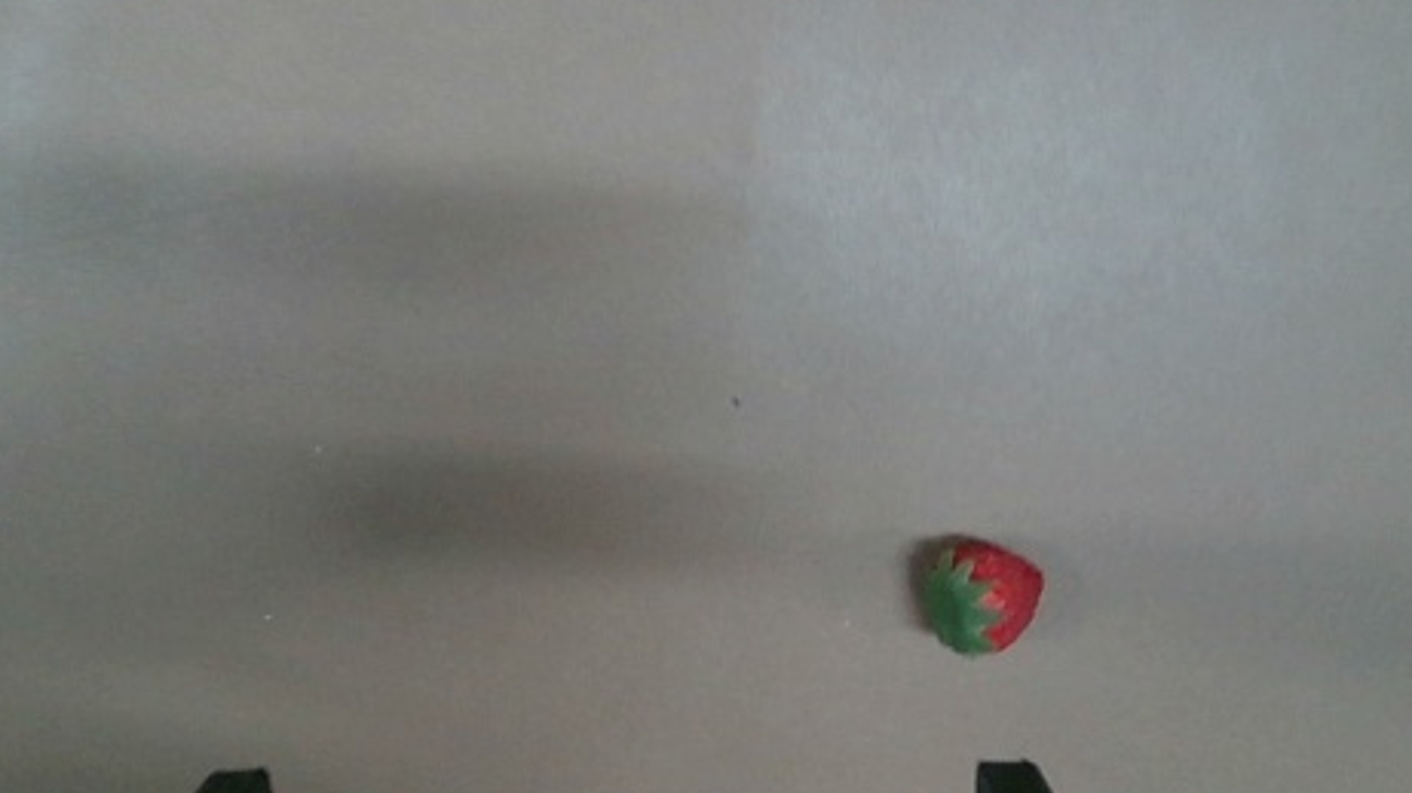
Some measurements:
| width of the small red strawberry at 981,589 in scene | 31 millimeters |
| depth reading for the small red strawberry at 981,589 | 328 millimeters |
